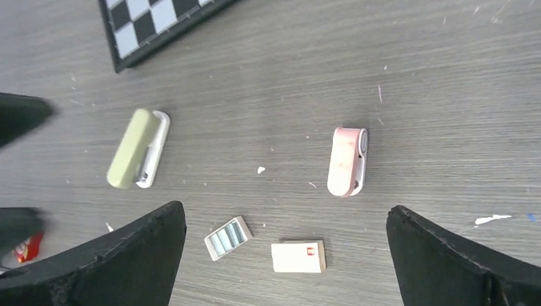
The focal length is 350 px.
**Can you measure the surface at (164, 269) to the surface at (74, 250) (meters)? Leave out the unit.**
0.036

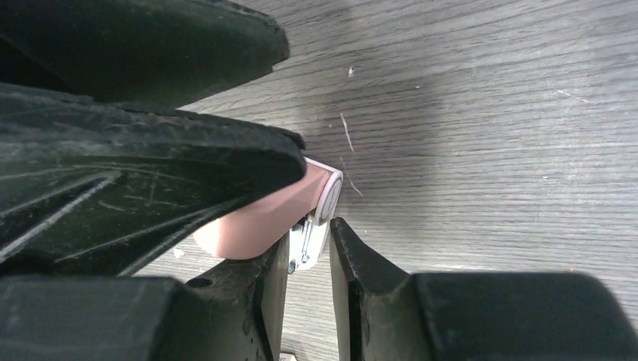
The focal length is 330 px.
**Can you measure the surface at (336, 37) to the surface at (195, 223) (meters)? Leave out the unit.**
0.090

